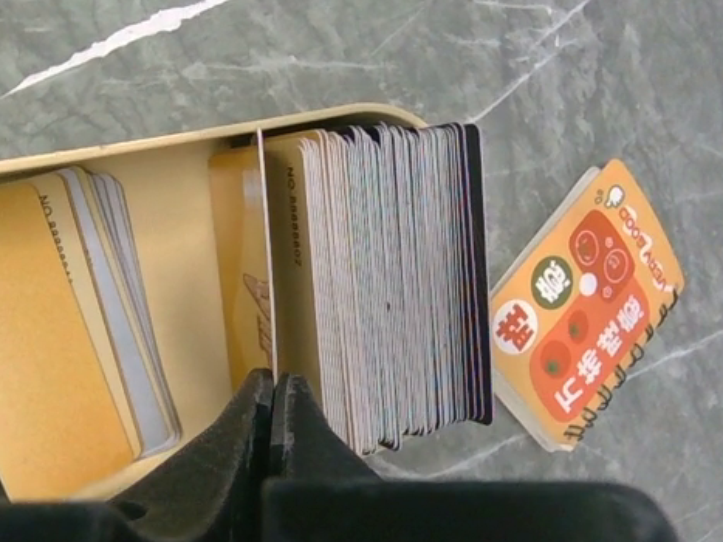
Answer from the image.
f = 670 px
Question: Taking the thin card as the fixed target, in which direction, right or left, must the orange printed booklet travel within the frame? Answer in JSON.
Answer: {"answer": "left"}

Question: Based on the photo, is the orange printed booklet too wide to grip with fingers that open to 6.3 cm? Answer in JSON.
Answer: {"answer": true}

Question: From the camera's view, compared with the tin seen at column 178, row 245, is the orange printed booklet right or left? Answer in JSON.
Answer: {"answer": "right"}

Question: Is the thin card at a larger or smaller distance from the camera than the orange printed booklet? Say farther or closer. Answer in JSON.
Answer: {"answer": "closer"}

